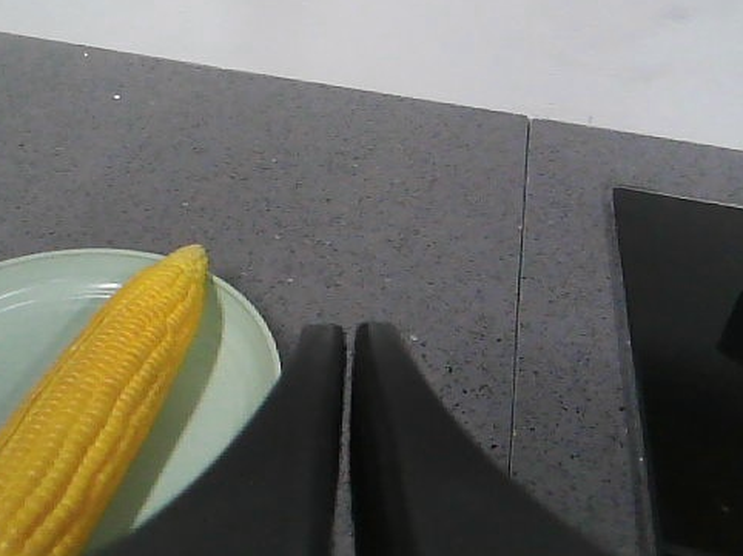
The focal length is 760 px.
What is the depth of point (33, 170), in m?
0.526
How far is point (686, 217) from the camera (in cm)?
52.3
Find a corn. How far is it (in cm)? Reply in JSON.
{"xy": [17, 521], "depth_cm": 25.6}
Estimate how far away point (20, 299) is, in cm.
39.4
